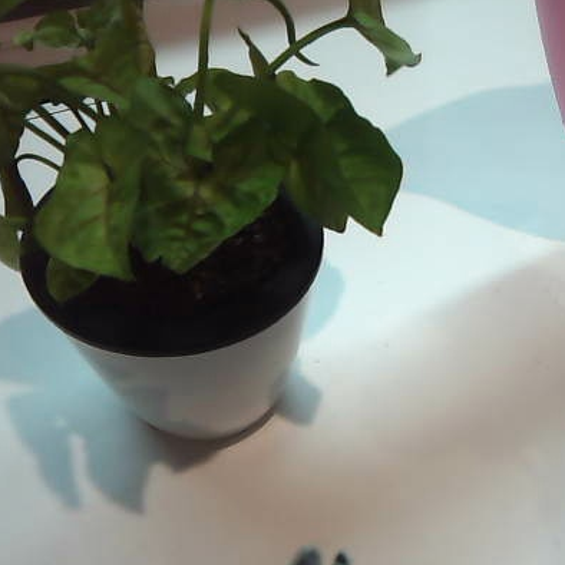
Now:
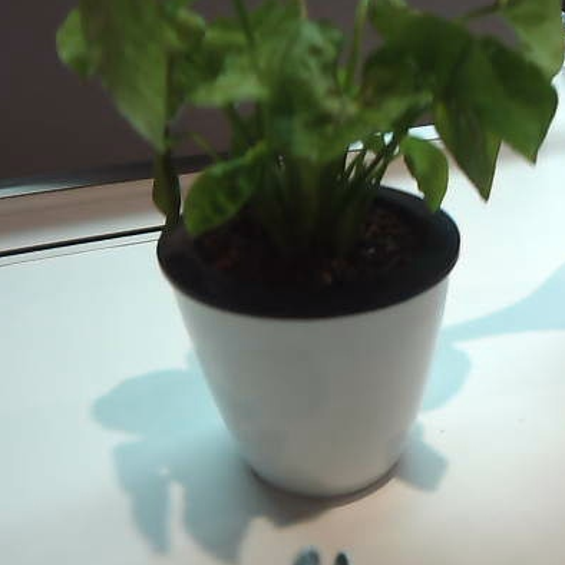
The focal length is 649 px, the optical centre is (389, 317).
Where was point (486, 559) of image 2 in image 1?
[354, 484]
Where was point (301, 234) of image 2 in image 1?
hidden
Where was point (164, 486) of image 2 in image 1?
[64, 440]
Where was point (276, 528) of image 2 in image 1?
[174, 472]
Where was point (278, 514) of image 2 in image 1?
[174, 458]
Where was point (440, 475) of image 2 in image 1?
[316, 405]
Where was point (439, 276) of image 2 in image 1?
[303, 290]
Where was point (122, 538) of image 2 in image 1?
[34, 494]
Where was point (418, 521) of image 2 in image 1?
[297, 453]
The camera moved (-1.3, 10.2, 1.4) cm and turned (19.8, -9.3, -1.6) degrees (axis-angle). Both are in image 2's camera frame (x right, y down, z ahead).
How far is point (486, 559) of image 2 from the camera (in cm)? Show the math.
In image 1: (354, 484)
Lens distortion: small
Without the rotation = (354, 484) rotated by (-19.8, 9.3, 1.6) degrees = (455, 761)
Parallax in y = 761 - 559 = 202 px
Pixels from centre = 761 - 317 = 444 px
Depth = (focal length · move down - pixels from centre · move ahead) / parallax = (649 · 10.2 - 444 · 1.4) / 202 = (6619.8 - 621.6) / 202 = 5998.2 / 202 = 29.7 cm
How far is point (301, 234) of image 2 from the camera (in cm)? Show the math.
In image 1: hidden, so can't triangulate
Estimated depth ≈ 27.9 cm
